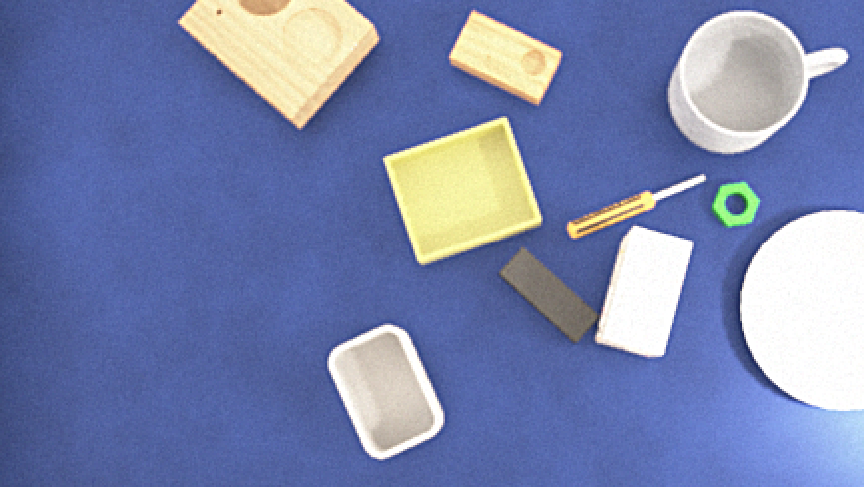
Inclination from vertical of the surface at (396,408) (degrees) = 90
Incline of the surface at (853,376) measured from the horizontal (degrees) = 29
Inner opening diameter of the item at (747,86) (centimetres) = 9.3
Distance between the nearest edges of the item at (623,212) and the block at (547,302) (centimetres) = 3.4
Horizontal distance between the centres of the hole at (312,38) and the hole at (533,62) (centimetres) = 17.9
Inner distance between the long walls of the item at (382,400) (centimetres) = 5.5
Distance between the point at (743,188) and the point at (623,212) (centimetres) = 9.9
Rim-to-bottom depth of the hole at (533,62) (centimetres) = 0.7
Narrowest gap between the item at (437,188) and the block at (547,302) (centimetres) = 1.5
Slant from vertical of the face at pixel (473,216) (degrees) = 90
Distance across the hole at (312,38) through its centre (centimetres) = 4.9
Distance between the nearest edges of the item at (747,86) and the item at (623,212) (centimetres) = 2.3
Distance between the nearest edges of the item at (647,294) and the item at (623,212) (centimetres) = 1.4
